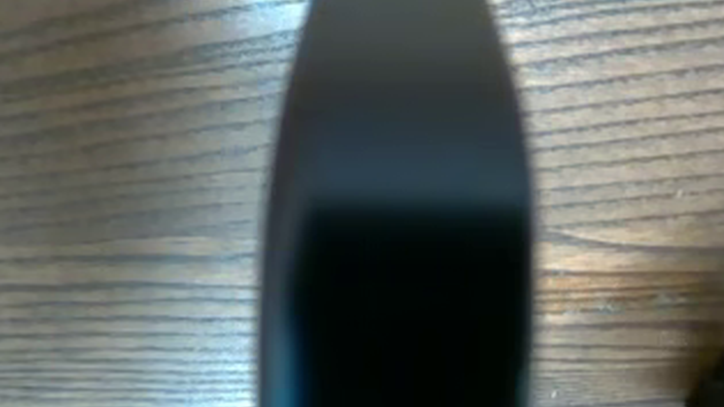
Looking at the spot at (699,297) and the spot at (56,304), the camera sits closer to the spot at (56,304).
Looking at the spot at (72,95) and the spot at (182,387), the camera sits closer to the spot at (72,95).
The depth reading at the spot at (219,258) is 24.5 centimetres.
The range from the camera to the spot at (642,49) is 25.1 centimetres.
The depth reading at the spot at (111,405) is 25.4 centimetres.
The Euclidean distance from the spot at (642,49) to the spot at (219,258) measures 15.6 centimetres.
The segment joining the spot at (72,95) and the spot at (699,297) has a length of 23.6 centimetres.
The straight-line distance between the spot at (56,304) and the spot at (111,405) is 4.2 centimetres.
